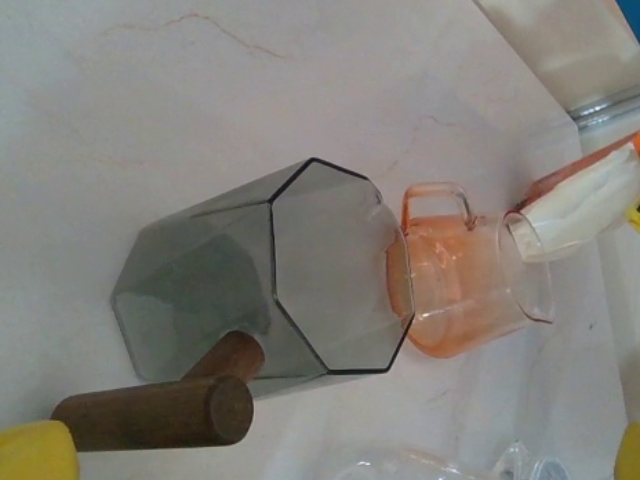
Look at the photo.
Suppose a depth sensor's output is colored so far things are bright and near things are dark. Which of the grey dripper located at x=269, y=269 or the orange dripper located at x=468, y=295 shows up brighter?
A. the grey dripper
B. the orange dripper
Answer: B.
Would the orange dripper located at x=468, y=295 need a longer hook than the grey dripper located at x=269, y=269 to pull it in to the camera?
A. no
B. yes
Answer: B.
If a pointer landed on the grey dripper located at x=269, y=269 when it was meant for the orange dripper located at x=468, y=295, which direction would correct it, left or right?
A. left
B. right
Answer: B.
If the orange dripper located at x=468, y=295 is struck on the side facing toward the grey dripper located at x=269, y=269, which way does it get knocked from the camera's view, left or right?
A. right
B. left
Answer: A.
